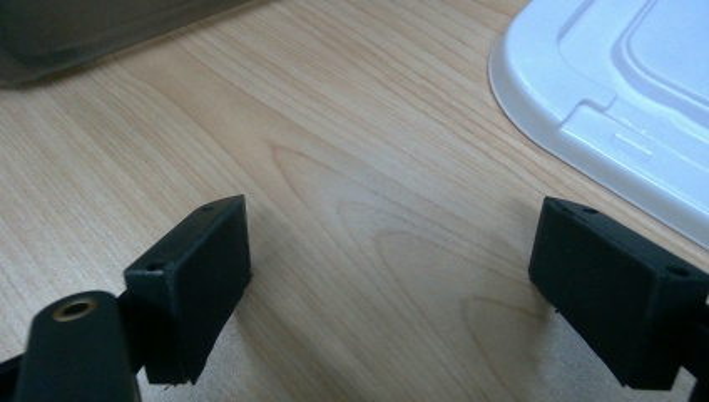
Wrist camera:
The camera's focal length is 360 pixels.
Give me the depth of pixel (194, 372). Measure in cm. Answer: 6.5
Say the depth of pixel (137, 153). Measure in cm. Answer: 12.1
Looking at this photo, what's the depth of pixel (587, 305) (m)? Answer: 0.072
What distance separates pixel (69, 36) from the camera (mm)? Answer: 135
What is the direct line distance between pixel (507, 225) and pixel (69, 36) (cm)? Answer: 17.0
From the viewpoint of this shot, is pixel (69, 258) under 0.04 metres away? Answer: no
